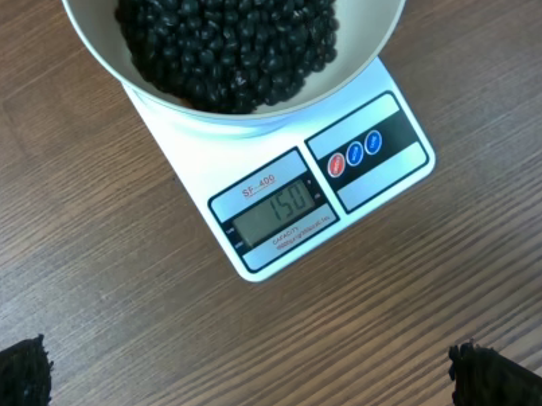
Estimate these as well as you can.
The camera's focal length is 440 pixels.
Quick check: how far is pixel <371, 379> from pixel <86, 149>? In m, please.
I get 0.247 m.
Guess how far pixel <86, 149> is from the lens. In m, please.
The depth is 0.292 m.
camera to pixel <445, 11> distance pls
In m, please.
0.321 m.
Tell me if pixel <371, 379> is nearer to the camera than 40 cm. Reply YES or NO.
YES.
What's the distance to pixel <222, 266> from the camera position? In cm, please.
Roughly 29.1 cm from the viewpoint.
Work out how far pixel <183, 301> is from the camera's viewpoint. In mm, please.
I'd estimate 287 mm.
